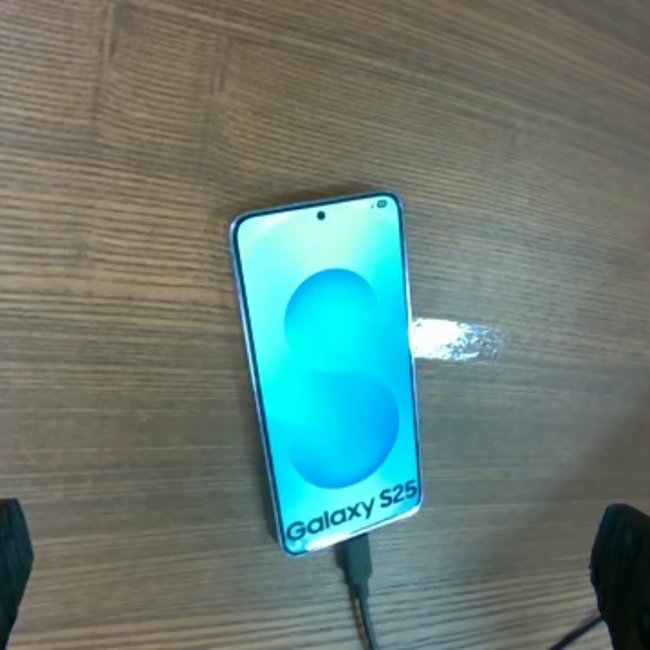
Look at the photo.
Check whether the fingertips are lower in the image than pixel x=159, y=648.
No.
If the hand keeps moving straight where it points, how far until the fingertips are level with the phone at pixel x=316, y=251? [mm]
Something like 140mm.
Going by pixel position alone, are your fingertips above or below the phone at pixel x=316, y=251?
The fingertips appear below the phone at pixel x=316, y=251 in the frame.
